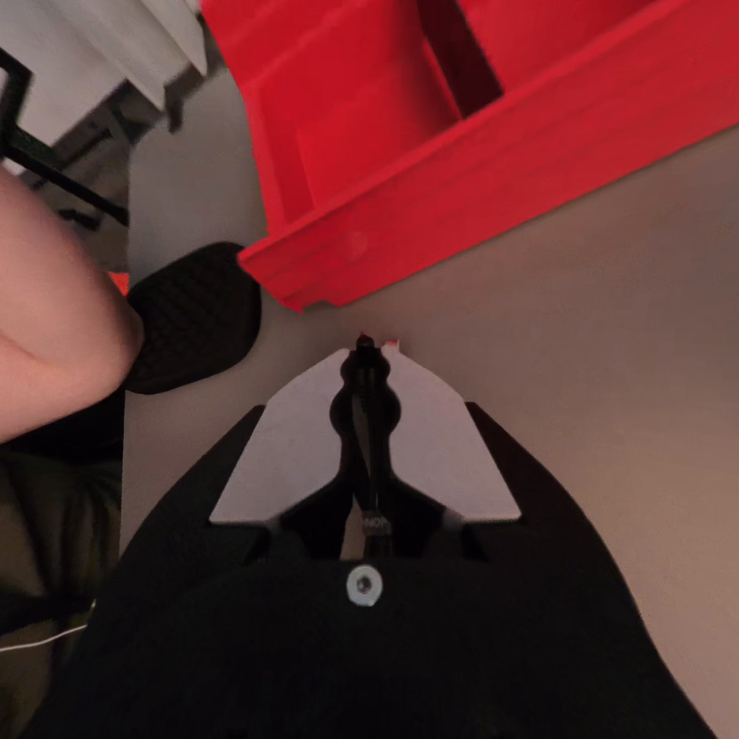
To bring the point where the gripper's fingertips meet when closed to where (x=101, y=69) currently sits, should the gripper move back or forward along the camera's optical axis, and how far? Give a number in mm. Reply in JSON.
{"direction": "forward", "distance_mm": 1733}

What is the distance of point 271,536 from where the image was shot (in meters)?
0.062

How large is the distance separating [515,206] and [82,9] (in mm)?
2645

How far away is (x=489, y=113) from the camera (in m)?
0.112

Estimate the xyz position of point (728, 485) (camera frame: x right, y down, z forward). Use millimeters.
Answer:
(167, 54, 144)

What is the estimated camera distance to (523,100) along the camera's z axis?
4.31 inches

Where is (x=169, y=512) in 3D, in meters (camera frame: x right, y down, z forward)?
(-0.042, 0.030, 0.065)

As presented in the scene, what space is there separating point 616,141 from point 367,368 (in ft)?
0.529

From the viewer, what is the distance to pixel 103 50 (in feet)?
5.238

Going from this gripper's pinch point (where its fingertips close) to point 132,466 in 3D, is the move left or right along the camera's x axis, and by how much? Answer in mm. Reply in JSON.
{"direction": "left", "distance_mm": 234}

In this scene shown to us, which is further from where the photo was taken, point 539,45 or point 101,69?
point 101,69

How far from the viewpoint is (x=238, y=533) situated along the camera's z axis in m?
0.062

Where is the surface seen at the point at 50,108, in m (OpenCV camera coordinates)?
(-2.016, -1.648, 1.960)

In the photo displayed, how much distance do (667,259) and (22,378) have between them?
0.452 m

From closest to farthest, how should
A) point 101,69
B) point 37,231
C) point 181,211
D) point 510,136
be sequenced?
point 510,136, point 37,231, point 181,211, point 101,69

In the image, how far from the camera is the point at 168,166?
0.382 meters

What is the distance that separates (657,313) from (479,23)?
0.257 metres

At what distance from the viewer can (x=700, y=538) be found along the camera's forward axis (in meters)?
0.145

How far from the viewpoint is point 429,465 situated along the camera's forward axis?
0.249 feet

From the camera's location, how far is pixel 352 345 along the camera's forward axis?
23.6 centimetres

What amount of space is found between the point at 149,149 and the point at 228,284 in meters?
0.298

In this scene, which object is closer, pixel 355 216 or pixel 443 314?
pixel 355 216

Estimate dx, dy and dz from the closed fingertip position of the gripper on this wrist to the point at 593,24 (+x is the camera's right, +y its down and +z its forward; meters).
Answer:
(0.149, -0.221, 0.059)

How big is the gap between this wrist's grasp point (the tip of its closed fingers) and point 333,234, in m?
0.063

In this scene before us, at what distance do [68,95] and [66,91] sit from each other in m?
0.027

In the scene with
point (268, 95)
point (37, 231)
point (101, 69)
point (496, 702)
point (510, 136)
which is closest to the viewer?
point (496, 702)
